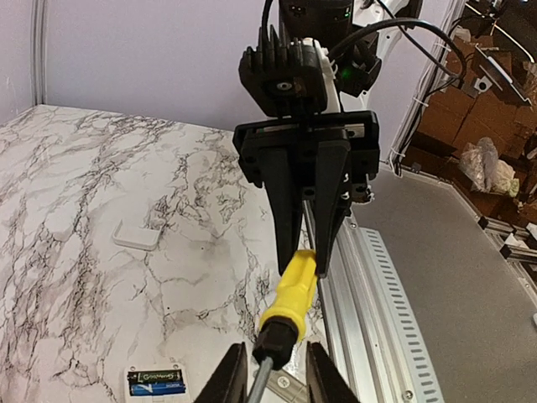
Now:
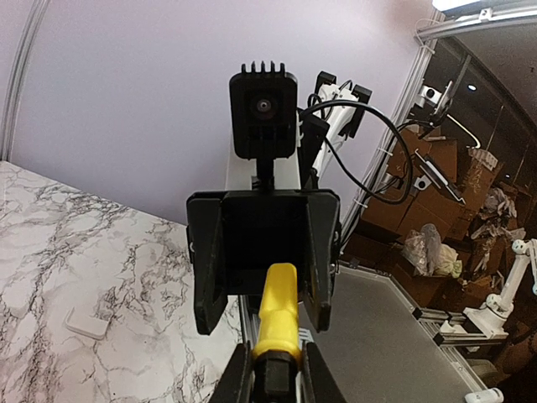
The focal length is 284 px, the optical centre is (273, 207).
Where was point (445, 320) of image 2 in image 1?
[510, 233]
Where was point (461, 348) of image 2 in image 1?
[526, 265]
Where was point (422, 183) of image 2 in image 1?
[482, 84]
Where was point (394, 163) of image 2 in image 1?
[452, 62]
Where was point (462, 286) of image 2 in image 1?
[518, 208]
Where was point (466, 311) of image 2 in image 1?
[529, 226]
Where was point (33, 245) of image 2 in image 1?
[75, 170]
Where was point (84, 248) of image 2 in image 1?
[130, 163]
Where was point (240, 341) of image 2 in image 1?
[306, 242]
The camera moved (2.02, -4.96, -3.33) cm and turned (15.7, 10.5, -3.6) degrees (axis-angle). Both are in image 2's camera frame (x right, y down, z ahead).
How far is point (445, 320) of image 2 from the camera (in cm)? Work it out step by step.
In image 1: (510, 233)
Lens distortion: too large to triangulate
Depth by eye: about 68.7 cm
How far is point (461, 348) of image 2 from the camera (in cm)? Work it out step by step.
In image 1: (526, 265)
Lens distortion: too large to triangulate
Depth by eye: about 59.7 cm
